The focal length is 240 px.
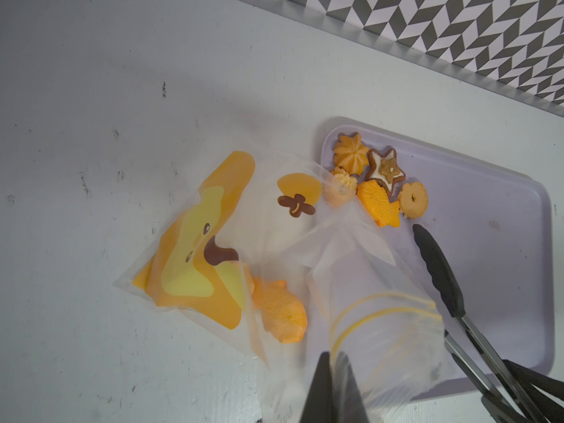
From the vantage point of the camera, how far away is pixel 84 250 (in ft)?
0.691

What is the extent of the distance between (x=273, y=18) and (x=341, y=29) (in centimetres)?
8.5

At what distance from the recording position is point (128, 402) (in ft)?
0.655

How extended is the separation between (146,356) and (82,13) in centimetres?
27.3

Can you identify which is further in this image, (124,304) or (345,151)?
(345,151)

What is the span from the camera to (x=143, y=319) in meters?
0.210

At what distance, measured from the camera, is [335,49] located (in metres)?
0.294

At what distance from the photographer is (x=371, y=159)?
261 mm

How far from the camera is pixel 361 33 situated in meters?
0.301

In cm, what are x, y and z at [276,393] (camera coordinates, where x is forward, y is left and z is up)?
(20.8, 0.4, -15.3)

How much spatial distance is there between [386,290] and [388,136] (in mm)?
237

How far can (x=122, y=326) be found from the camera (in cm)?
20.7

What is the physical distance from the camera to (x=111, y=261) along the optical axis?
21.3 centimetres

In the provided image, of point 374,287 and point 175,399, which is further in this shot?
point 175,399

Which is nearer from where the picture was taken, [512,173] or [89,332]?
[89,332]

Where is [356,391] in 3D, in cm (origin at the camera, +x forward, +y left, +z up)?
(6.6, -2.3, -5.1)

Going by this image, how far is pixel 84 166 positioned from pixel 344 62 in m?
0.284
